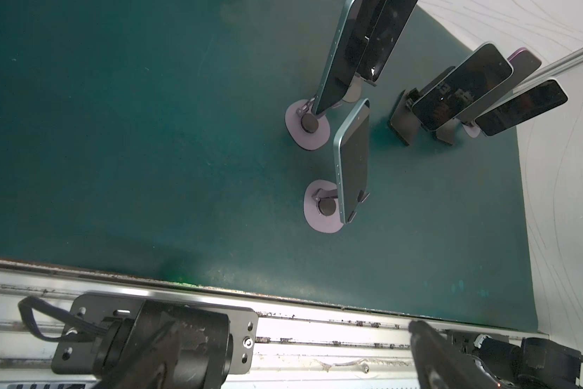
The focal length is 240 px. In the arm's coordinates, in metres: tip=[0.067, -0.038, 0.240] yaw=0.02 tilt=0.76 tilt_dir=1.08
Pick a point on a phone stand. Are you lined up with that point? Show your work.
Phone stand: at (308, 127)
Spot straight below the gripper: (213, 275)
Error right in the picture ≈ 0.142 m
Error up in the picture ≈ 0.221 m
Picture right, in the arm's axes = (cos(yaw), sin(yaw)) = (cos(0.02), sin(0.02)) = (1.000, 0.020)
Picture up, in the arm's axes = (-sin(yaw), cos(yaw)) = (-0.020, 1.000)
Move = error right × picture right + error up × picture up = 0.142 × (1.000, 0.020) + 0.221 × (-0.020, 1.000) = (0.138, 0.224) m
Goal = tip + move = (0.067, -0.038) + (0.138, 0.224) = (0.205, 0.186) m
Length of the move = √(0.138² + 0.224²) = 0.263 m
Lined up (within 0.02 m)? 0.263 ≥ 0.02, so no
